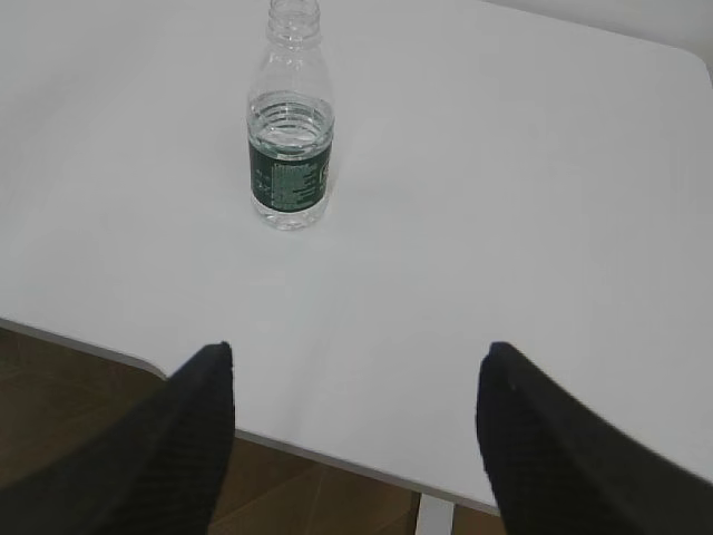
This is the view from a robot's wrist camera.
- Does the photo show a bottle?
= yes
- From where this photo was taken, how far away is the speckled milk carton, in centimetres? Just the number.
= not in frame
